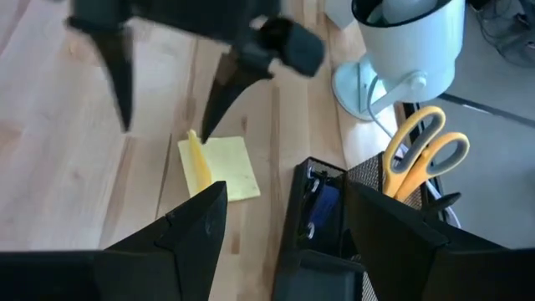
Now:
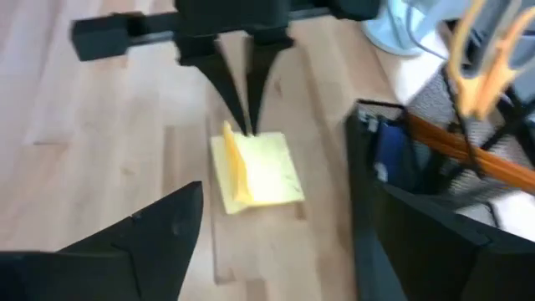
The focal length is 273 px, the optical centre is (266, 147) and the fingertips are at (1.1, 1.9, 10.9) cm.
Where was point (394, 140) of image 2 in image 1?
[329, 200]
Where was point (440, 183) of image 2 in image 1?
[351, 251]
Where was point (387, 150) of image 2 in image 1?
[321, 207]
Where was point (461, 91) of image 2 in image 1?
[387, 180]
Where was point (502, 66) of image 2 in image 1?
[422, 169]
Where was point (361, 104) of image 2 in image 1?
[311, 161]
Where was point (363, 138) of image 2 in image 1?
[304, 193]
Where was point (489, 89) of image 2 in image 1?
[408, 184]
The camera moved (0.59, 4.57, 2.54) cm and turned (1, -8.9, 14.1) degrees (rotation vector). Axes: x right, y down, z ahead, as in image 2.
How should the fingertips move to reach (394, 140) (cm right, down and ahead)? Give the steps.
In image 1: (329, 200)
Lens distortion: small
With the camera's turn undone = (329, 200) rotated by (-1, 8.9, -14.1) degrees = (388, 185)
Disparity in y = 185 - 140 = 45 px
Pixels from centre = 185 - 147 = 38 px
Depth = (focal length * move down - pixels from centre * move ahead) / disparity = (273 * 4.57 - 38 * 2.54) / 45 = (1247.61 - 96.52) / 45 = 1151.09 / 45 = 25.6 cm
Right of the camera = (x - centre x) * depth / focal length = (394 - 266) * 25.6 / 273 = 12.0 cm
Down from the camera = (y - centre y) * depth / focal length = (140 - 147) * 25.6 / 273 = -0.7 cm
From the fingertips = (right, down, depth) - fingertips = (12.0, -0.7, 25.6) - (1.1, 1.9, 10.9) = (10.9, -2.6, 14.7) cm
Between the fingers? no
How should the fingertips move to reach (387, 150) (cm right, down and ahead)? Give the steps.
In image 1: (321, 207)
Lens distortion: small
With the camera's turn undone = (321, 207) rotated by (-1, 8.9, -14.1) degrees = (381, 194)
Disparity in y = 194 - 150 = 44 px
Pixels from centre = 194 - 147 = 47 px
Depth = (focal length * move down - pixels from centre * move ahead) / disparity = (273 * 4.57 - 47 * 2.54) / 44 = (1247.61 - 119.38) / 44 = 1128.23 / 44 = 25.6 cm
Right of the camera = (x - centre x) * depth / focal length = (387 - 266) * 25.6 / 273 = 11.3 cm
Down from the camera = (y - centre y) * depth / focal length = (150 - 147) * 25.6 / 273 = 0.3 cm
From the fingertips = (right, down, depth) - fingertips = (11.3, 0.3, 25.6) - (1.1, 1.9, 10.9) = (10.2, -1.6, 14.7) cm
Between the fingers? no
